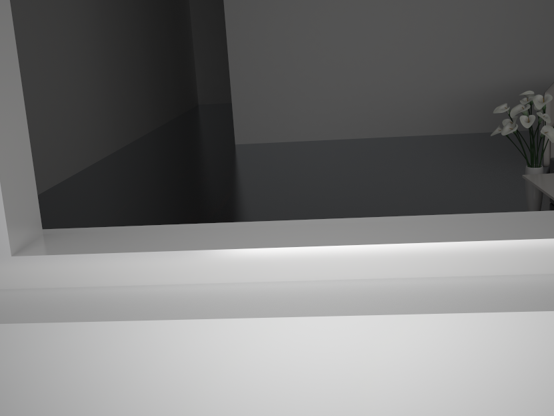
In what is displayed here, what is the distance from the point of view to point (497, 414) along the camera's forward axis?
140 centimetres

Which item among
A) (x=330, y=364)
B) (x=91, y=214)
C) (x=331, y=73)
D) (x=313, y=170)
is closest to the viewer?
(x=330, y=364)

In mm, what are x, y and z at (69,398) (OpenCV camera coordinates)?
(-501, 454, 1512)

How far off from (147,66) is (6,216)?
7.34m

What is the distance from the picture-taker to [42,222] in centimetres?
444

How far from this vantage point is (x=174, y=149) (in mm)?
6778

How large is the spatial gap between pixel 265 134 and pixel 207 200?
225 centimetres

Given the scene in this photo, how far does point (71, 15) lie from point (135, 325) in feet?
16.9

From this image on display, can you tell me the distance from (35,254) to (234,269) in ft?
1.15

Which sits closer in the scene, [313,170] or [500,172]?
[500,172]

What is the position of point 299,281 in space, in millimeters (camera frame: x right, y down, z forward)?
(37, 121, 1009)

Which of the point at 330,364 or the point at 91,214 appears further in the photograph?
the point at 91,214

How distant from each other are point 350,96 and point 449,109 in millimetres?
1118

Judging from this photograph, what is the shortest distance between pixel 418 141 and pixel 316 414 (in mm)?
5114

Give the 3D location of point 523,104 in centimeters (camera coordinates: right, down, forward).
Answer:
(153, -64, 354)

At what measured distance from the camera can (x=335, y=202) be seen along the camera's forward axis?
14.3ft

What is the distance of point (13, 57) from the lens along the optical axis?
1.04 meters

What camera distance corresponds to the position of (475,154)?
5.48 meters

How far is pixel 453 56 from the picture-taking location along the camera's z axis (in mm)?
6233

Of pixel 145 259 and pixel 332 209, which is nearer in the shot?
pixel 145 259

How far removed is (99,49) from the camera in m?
6.42

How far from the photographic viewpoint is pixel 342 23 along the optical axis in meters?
6.25

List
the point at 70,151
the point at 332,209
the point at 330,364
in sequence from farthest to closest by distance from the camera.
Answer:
the point at 70,151 → the point at 332,209 → the point at 330,364
